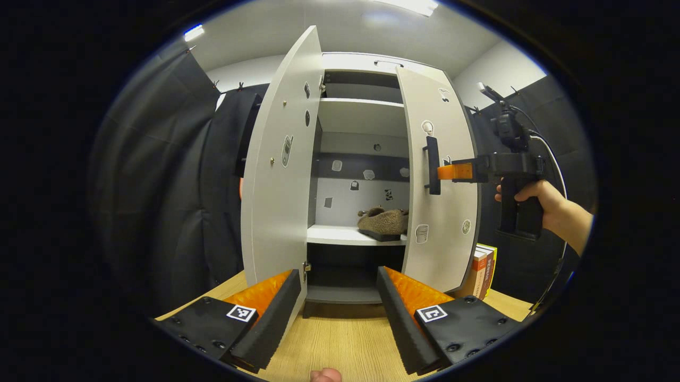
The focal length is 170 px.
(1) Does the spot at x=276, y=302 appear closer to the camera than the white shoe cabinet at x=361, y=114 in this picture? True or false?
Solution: true
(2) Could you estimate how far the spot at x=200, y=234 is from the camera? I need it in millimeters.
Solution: Its depth is about 725 millimeters.
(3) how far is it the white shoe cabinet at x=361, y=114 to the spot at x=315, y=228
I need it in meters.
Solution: Roughly 0.465 meters in a straight line.
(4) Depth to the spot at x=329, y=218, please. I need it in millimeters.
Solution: Around 676 millimeters.
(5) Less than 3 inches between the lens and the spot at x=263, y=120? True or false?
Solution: false
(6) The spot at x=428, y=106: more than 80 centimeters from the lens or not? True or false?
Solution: false
